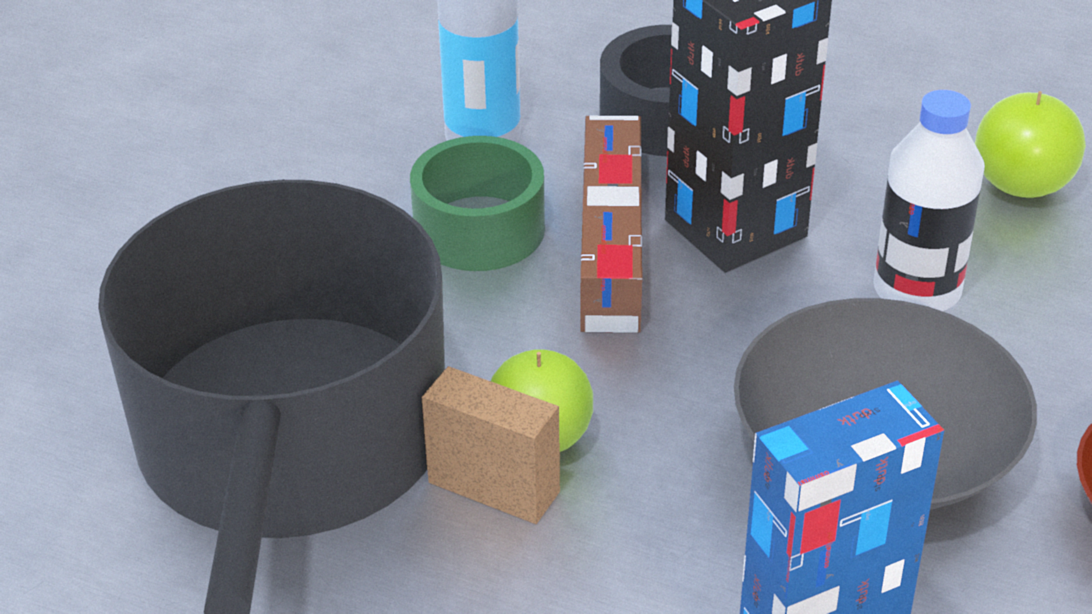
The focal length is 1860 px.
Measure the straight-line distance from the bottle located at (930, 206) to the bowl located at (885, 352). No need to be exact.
0.1 m
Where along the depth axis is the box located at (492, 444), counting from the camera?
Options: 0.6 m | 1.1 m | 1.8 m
1.1 m
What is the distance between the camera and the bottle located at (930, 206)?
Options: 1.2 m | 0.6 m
1.2 m
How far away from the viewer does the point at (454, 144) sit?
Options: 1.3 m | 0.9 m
1.3 m
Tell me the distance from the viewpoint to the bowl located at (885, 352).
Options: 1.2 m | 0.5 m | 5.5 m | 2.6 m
1.2 m
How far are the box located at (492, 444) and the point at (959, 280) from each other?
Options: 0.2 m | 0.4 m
0.4 m
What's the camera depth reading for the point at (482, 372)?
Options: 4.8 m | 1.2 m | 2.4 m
1.2 m
